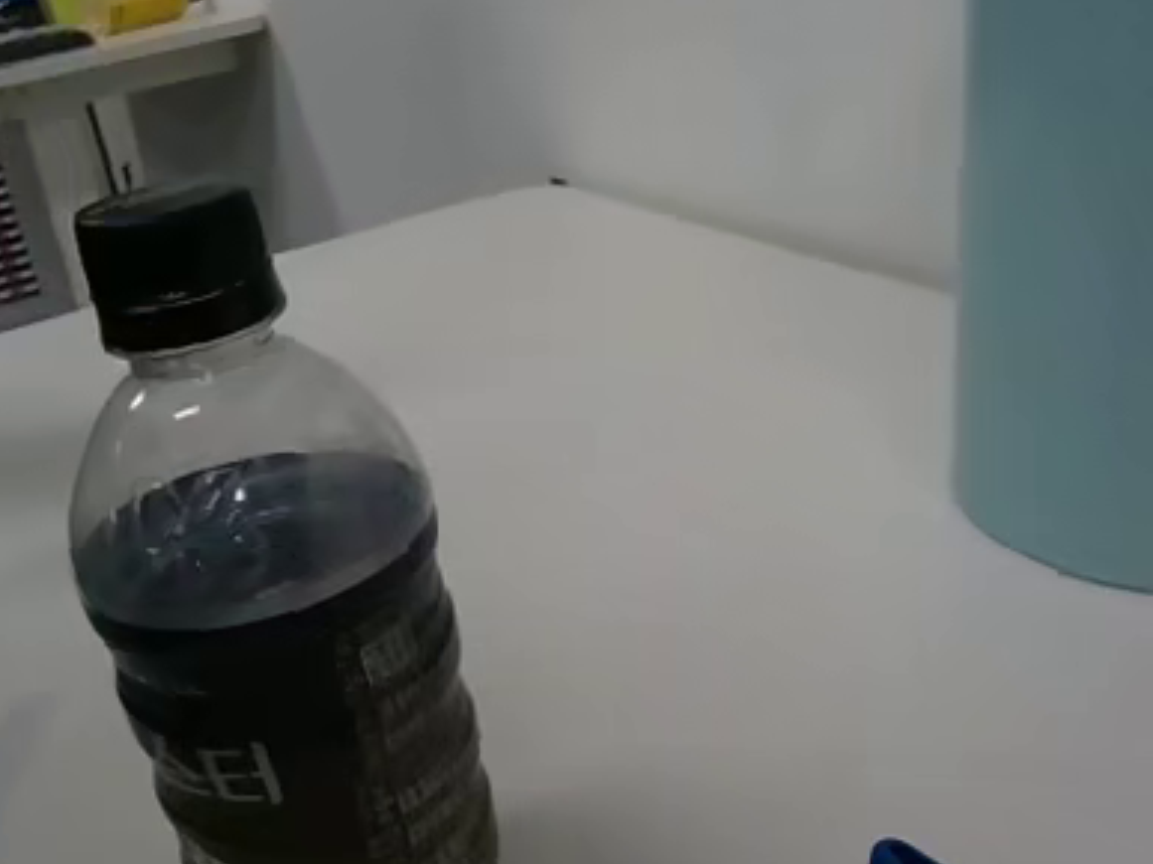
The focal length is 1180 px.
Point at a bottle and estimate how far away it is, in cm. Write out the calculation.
Position in the image: (293, 683)
Edge pixels: (110, 655), (446, 590)
Span in pixels = sqrt((446 - 110)^2 + (655 - 590)^2) = 342 px
Actual span: about 6.3 cm
Depth = focal length * actual span / span in pixels = 1180 * 6.3 / 342 = 21.7 cm
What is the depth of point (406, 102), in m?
1.194
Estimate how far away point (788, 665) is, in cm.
35.4
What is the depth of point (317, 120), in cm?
148.2
